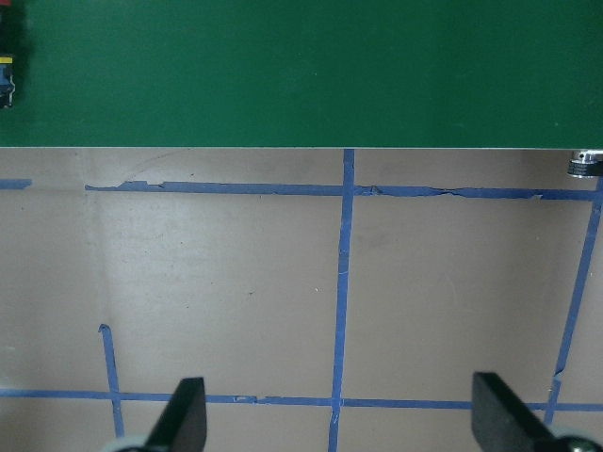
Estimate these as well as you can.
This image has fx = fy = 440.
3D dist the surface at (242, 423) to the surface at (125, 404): 13.2 centimetres.
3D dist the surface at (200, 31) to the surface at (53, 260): 27.9 centimetres.
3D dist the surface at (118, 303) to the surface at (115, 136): 19.9 centimetres.
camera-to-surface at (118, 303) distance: 45.2 centimetres.
